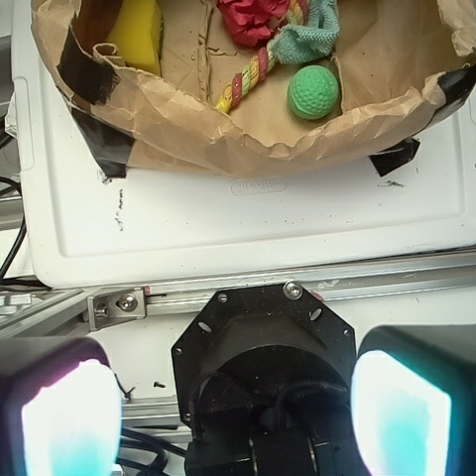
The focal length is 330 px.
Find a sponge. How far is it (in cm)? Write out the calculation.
Position in the image: (139, 34)
Edge pixels: (108, 35), (162, 38)
Apparent span = sqrt((162 - 108)**2 + (38 - 35)**2) = 54 px
True span ~ 4.2 cm
Distance = focal length * true span / apparent span = 330 * 4.2 / 54 = 25.7 cm
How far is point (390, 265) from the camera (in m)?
0.279
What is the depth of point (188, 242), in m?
0.283
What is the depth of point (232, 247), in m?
0.281
